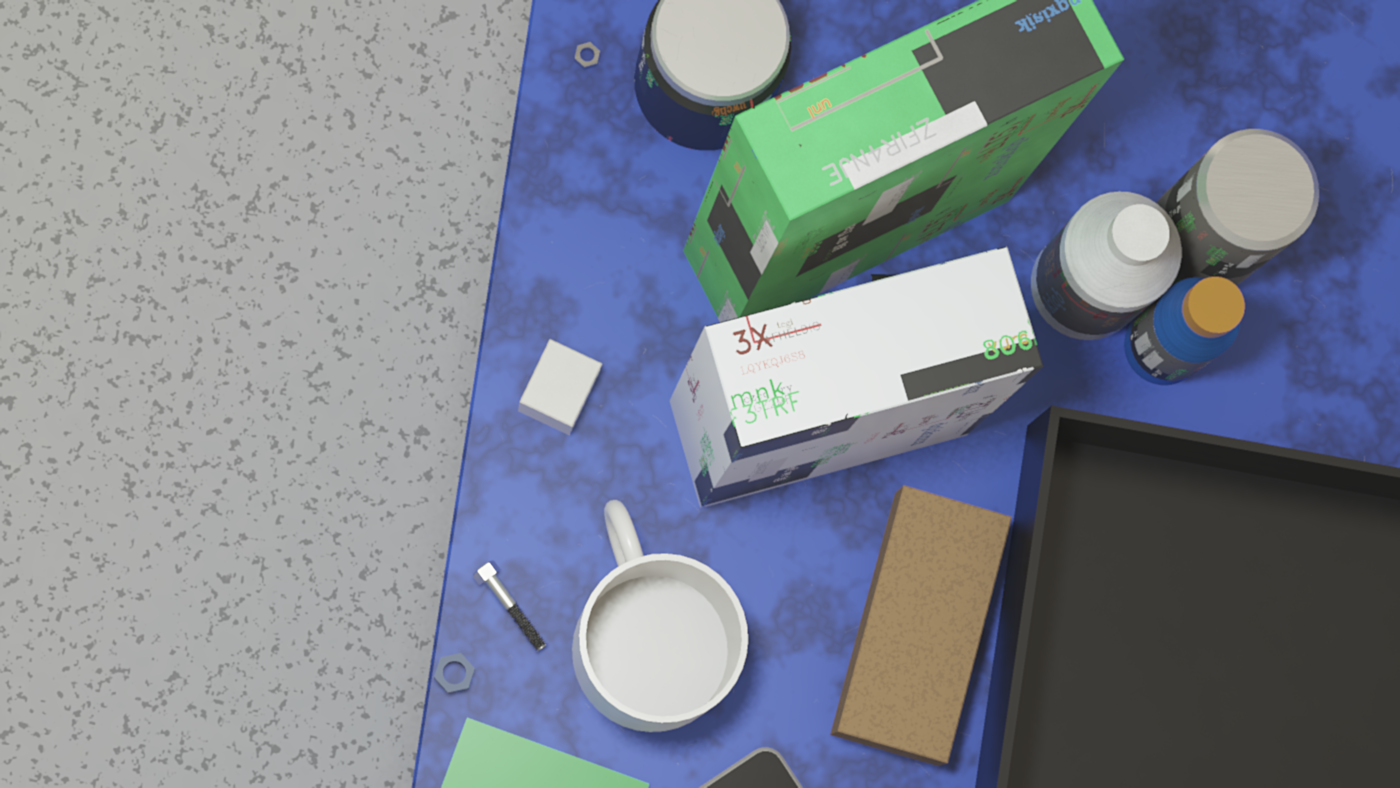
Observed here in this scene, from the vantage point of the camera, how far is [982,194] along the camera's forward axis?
1.608m

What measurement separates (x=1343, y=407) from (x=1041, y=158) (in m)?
0.244

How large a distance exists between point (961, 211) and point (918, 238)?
3.2 centimetres

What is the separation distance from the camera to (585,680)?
5.156 ft

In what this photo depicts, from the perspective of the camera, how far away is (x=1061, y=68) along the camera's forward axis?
1.404 metres

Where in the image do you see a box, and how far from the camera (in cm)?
(921, 626), 160.8 cm

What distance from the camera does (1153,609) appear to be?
1.651 metres

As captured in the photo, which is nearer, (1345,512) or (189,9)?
(1345,512)

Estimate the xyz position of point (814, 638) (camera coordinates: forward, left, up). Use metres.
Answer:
(1.634, -0.063, -0.134)

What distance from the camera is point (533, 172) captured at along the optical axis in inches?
65.55

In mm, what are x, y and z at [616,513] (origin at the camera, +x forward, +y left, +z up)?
(1571, 44, -63)

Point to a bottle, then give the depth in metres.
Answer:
(1106, 265), 1.573 metres

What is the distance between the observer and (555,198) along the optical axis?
1.664 meters

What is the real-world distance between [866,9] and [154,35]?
788 millimetres

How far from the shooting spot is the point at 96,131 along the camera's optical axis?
7.472 feet

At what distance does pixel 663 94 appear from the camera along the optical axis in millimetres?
1602

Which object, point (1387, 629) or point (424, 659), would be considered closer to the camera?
point (1387, 629)

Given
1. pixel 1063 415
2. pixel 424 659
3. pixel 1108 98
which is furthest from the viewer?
pixel 424 659

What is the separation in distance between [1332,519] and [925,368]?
1.113ft
